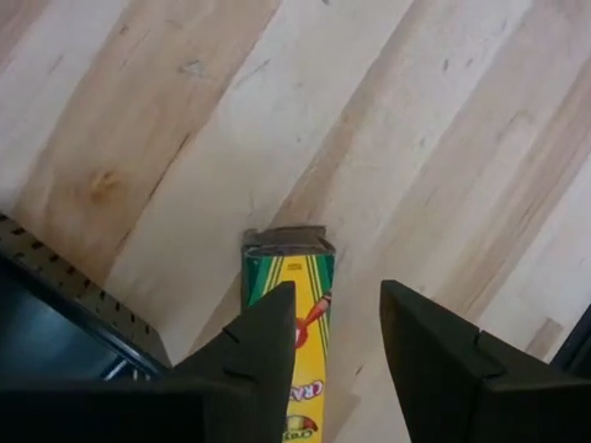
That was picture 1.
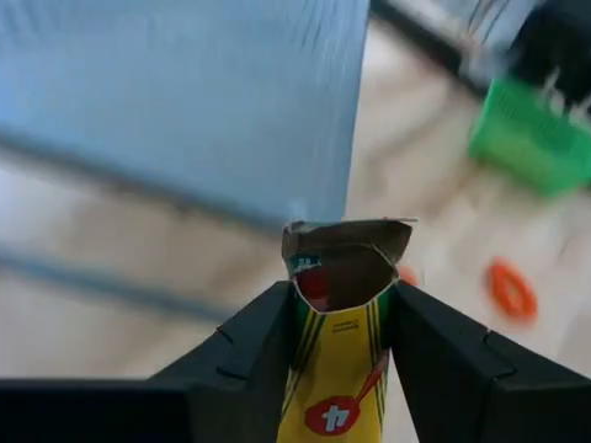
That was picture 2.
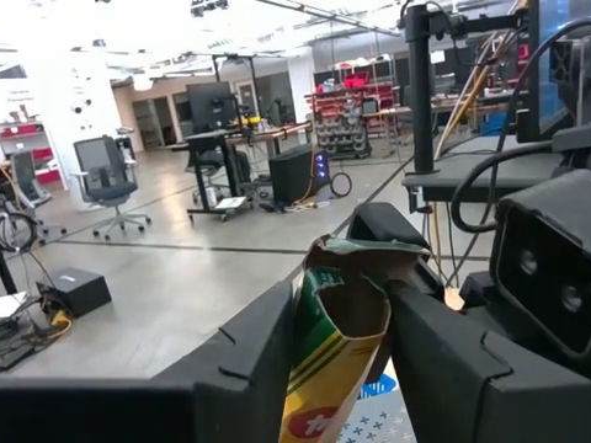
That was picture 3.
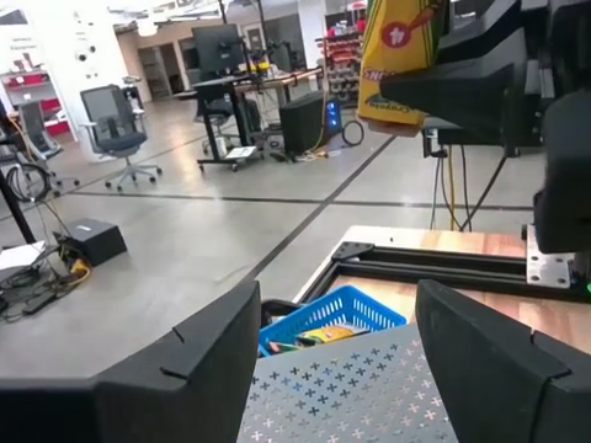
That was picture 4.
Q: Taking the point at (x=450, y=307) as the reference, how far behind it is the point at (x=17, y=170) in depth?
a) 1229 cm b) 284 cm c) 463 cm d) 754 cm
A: b) 284 cm
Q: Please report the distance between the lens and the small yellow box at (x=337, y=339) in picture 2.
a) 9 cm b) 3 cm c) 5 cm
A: a) 9 cm
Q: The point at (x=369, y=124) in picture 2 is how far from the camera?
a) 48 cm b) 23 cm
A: a) 48 cm
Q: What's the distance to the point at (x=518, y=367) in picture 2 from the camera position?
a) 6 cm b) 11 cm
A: a) 6 cm
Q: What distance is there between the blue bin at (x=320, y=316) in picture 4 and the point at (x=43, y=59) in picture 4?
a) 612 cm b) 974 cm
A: a) 612 cm
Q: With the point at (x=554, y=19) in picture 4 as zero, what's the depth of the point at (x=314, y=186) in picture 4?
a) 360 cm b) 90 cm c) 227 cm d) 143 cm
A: a) 360 cm
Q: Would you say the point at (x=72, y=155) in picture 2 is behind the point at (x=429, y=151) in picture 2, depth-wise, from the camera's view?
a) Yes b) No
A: b) No
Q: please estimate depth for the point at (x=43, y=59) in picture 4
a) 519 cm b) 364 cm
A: a) 519 cm
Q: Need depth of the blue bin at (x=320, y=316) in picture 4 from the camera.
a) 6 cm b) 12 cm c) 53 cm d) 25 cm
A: c) 53 cm
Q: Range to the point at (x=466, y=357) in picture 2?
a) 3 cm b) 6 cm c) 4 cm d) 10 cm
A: b) 6 cm
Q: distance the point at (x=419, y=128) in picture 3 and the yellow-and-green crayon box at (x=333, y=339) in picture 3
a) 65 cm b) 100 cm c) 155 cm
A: b) 100 cm
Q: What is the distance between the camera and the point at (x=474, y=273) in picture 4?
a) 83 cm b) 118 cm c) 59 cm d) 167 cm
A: c) 59 cm
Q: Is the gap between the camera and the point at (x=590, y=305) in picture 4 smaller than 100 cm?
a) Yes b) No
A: a) Yes
